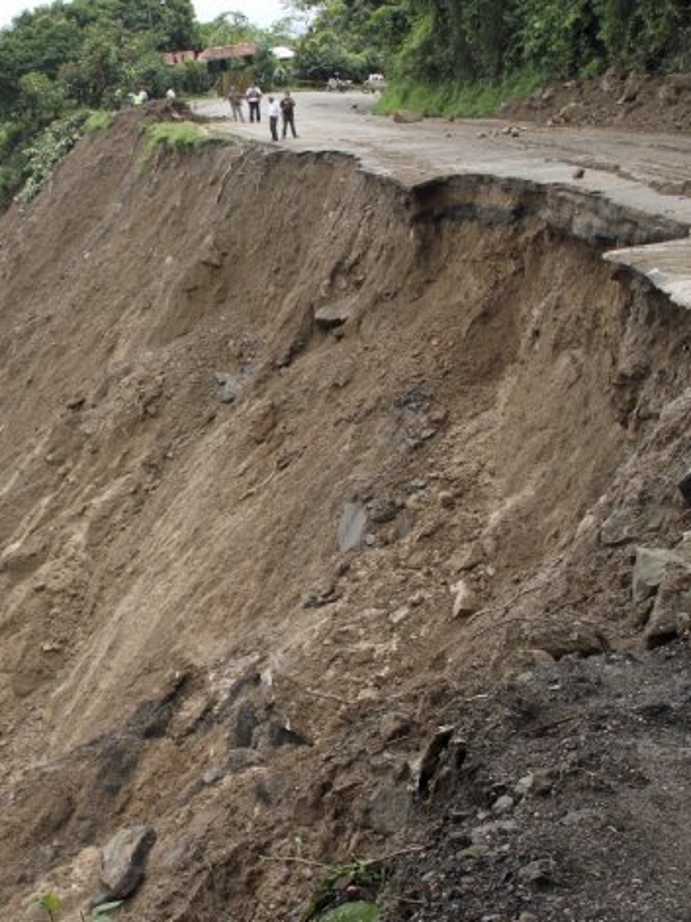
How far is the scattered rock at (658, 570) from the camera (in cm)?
582.8
